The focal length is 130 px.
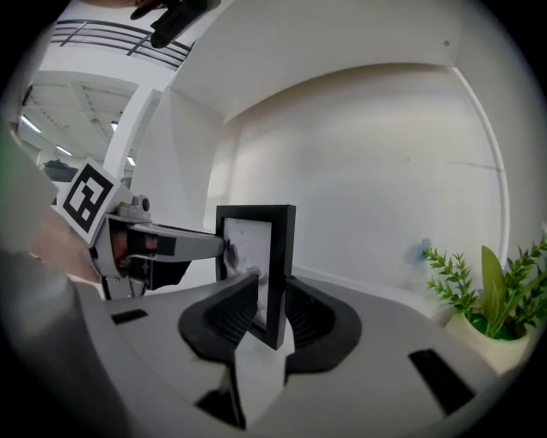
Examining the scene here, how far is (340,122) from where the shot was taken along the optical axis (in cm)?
21.9

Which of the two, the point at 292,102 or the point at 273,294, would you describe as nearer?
the point at 273,294

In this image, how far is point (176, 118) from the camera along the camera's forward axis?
27.0 cm

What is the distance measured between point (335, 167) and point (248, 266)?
0.758ft

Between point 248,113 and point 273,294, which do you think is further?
point 248,113

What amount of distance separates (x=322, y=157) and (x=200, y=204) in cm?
37.4

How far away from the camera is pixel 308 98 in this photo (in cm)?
27.0

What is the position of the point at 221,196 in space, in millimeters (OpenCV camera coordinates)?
(-215, -92, 510)

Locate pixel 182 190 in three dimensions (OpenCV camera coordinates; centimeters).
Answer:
(-26.9, -8.3, 33.3)

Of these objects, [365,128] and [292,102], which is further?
[292,102]

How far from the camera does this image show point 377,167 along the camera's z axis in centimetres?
17.7

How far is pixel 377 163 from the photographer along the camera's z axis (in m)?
0.177

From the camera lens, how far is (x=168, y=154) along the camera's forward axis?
280mm

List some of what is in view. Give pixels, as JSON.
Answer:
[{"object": "plant", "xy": [498, 294]}]

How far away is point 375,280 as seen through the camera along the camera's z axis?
0.543 ft

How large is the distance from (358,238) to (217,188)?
0.559 metres

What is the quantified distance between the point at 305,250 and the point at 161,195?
396 mm

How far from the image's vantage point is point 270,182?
33.8 cm
